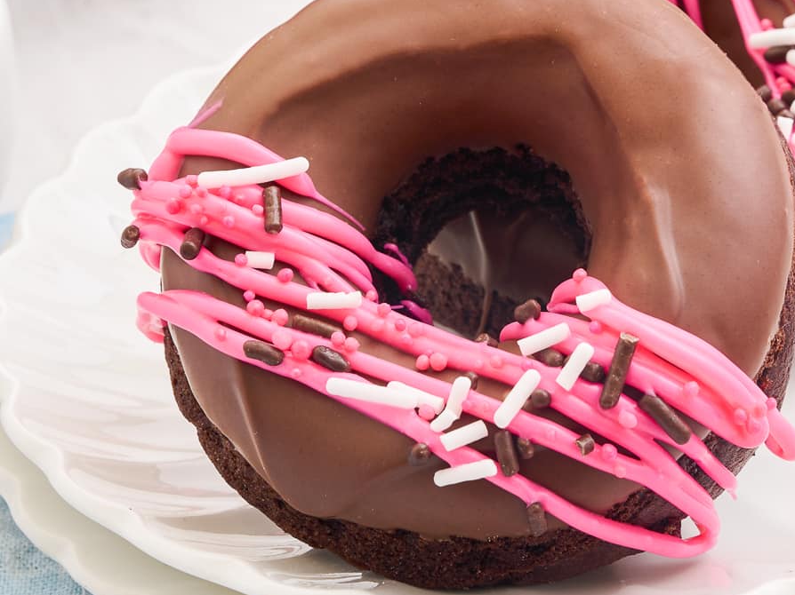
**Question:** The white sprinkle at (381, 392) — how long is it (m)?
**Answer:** 0.013 m

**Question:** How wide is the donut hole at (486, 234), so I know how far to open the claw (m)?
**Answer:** 0.025 m

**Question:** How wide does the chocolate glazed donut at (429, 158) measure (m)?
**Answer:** 0.080 m

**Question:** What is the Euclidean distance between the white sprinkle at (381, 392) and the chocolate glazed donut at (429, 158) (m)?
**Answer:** 0.046 m

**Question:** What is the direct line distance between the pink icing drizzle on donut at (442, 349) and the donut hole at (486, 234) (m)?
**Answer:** 0.048 m

